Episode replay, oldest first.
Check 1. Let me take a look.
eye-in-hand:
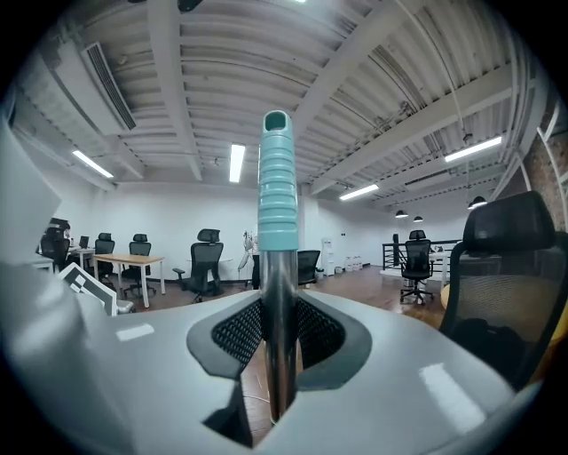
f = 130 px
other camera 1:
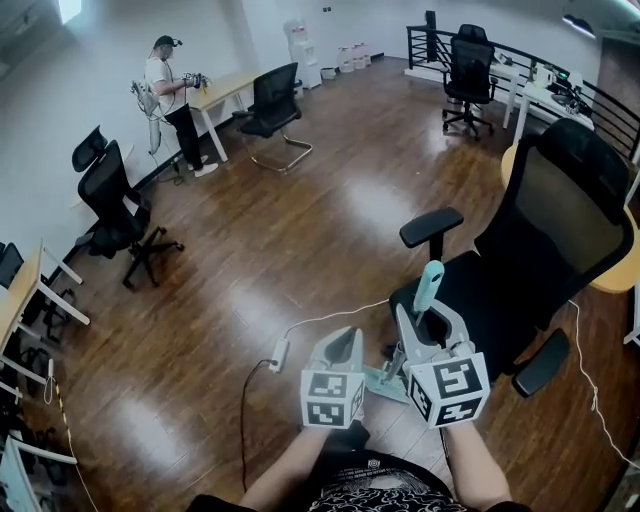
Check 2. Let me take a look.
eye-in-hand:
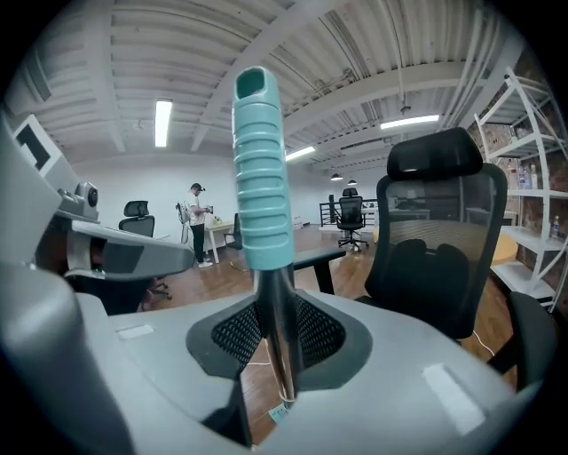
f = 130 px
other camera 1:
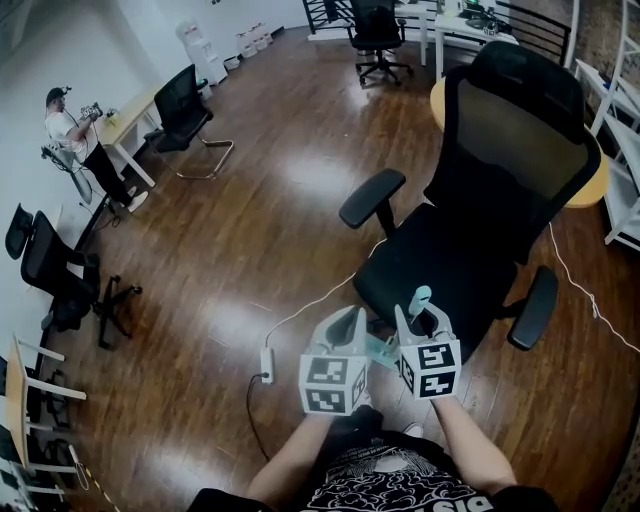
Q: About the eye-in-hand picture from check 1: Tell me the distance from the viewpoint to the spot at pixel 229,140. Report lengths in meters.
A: 2.15 metres
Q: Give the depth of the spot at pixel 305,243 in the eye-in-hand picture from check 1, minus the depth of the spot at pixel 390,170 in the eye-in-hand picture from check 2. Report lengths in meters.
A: 3.31 metres
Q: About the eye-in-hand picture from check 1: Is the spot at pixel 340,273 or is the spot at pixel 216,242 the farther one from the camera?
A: the spot at pixel 340,273
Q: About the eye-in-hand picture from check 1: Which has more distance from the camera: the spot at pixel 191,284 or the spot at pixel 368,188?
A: the spot at pixel 368,188
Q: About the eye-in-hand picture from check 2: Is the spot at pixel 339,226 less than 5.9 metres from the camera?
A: yes
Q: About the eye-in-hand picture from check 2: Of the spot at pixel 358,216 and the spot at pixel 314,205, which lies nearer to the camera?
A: the spot at pixel 358,216
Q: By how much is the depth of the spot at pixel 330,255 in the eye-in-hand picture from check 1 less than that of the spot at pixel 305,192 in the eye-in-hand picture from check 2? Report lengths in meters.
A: 1.67 metres
